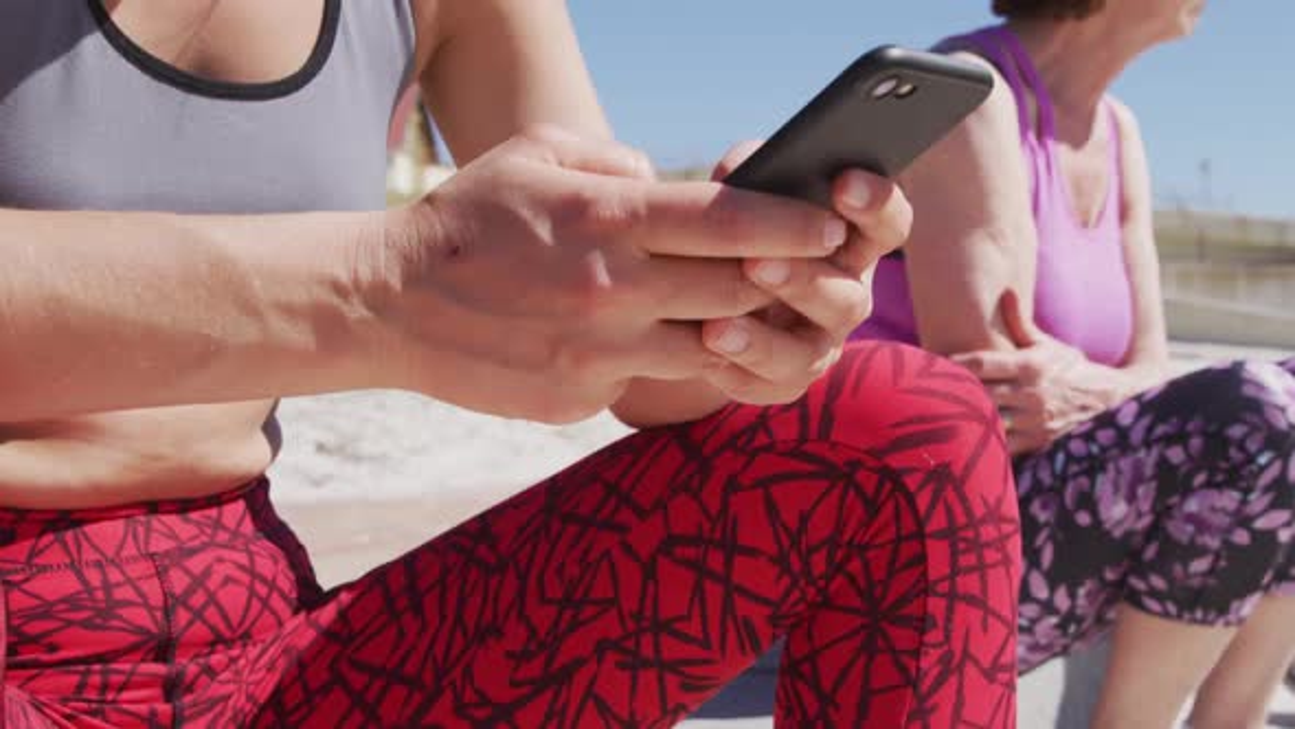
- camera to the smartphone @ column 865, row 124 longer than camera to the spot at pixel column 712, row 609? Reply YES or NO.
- NO
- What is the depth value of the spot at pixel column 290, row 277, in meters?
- From where the picture was taken, the spot at pixel column 290, row 277 is about 0.648 m away.
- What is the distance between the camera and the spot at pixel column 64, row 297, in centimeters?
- The estimated depth of the spot at pixel column 64, row 297 from the camera is 63.1 cm.
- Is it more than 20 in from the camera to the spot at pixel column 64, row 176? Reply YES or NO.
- YES
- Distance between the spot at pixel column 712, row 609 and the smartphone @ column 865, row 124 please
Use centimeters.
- The 3D distance between the spot at pixel column 712, row 609 and the smartphone @ column 865, row 124 comes to 21.3 cm.
